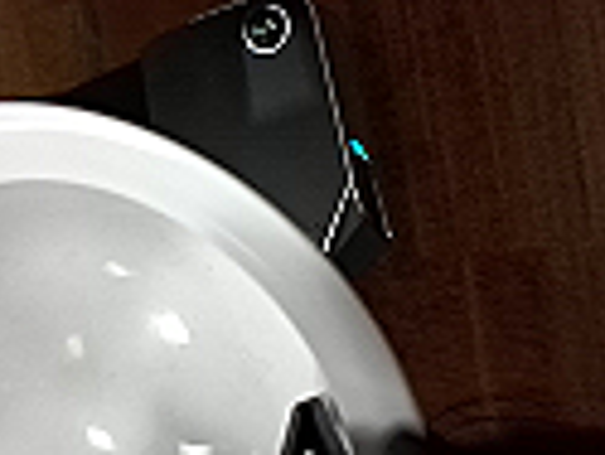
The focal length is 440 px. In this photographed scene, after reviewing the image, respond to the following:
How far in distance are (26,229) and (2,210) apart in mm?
11

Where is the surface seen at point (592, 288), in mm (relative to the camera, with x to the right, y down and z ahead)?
(420, 88, 657)

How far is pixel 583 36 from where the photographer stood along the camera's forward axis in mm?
659

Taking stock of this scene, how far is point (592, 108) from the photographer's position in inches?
25.91

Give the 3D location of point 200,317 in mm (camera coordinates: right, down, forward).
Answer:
(-38, 34, 162)

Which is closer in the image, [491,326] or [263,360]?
[263,360]

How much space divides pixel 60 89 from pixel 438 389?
0.935m

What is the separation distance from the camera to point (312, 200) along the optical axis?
1.507 feet

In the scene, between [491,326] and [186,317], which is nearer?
[186,317]

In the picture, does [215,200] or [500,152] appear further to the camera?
[500,152]

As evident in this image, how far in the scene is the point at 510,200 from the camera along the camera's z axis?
0.684 metres

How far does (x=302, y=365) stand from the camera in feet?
0.466

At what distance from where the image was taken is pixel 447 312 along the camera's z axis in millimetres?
707

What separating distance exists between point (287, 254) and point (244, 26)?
1.440 feet

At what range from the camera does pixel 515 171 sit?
682 mm

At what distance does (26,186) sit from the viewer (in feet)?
0.431

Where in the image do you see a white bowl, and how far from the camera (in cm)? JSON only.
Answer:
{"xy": [79, 302], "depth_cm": 16.5}

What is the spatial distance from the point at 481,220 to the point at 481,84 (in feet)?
0.686
